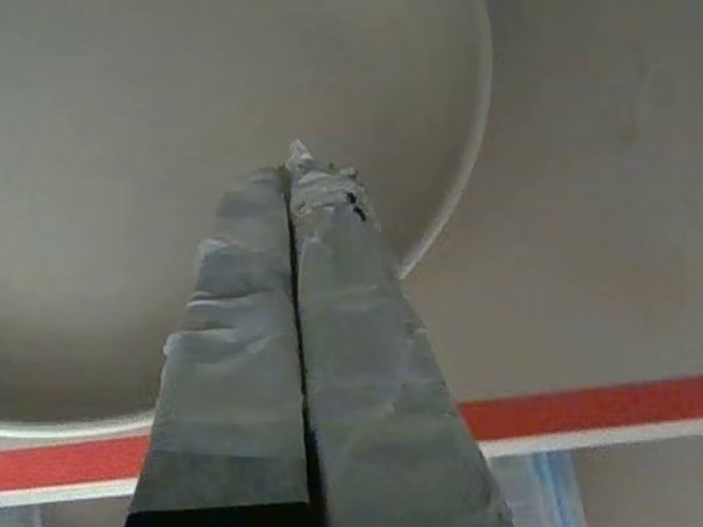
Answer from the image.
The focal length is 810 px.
Along the viewing direction, how far away is the spot at pixel (624, 118)?
approx. 23.7cm
Please determine how far apart the spot at pixel (309, 123) and the spot at pixel (628, 234) are.
approx. 8.9cm
Tell me the distance from the viewpoint to the spot at pixel (667, 16).
approx. 25.3cm
The spot at pixel (176, 186) is how far from the camera?
approx. 22.4cm
If you measured straight from the spot at pixel (624, 118) to the spot at pixel (684, 175) with a ruler, what would you get?
approx. 2.2cm
Please tell me the depth of the spot at pixel (684, 175) as seen from the camera.
approx. 22.9cm
Find the depth of the spot at pixel (628, 234).
approx. 22.2cm
